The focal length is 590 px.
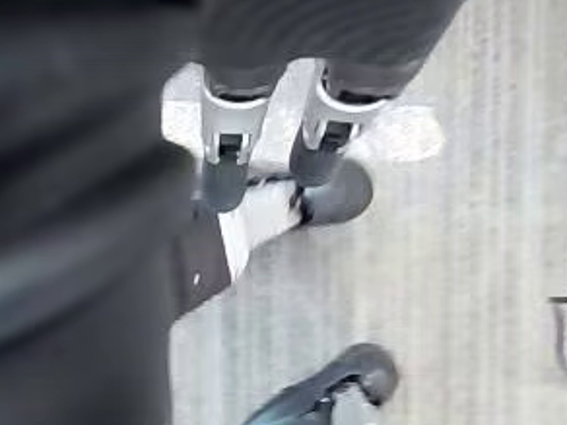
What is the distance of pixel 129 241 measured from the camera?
2.38 inches

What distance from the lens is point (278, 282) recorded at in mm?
539

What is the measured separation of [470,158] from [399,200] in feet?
0.263

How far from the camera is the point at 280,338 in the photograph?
53.6cm

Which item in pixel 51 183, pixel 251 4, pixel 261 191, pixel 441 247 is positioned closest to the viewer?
pixel 51 183

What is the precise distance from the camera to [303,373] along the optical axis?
1.794ft

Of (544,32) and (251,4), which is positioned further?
(544,32)

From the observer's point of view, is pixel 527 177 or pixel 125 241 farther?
pixel 527 177

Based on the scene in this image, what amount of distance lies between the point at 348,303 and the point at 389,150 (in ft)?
0.479

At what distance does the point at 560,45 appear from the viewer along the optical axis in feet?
2.034

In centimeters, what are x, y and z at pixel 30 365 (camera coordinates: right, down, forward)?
(-2.6, 1.6, 5.6)

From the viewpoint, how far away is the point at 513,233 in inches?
24.18

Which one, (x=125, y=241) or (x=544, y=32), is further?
(x=544, y=32)

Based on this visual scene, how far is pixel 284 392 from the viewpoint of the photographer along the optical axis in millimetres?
538

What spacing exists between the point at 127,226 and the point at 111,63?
0.017m

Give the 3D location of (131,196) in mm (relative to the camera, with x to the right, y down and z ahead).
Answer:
(-16, -2, 60)

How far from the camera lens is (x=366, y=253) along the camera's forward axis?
56.9 cm

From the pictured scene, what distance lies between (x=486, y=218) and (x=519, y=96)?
117 millimetres

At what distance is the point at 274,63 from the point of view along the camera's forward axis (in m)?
0.103

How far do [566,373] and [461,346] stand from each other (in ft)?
0.342

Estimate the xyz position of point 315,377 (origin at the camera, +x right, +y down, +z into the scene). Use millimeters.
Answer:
(27, 148, 545)

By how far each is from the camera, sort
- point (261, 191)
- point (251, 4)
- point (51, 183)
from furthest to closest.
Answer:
point (261, 191) > point (251, 4) > point (51, 183)

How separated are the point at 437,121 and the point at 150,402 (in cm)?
55.3
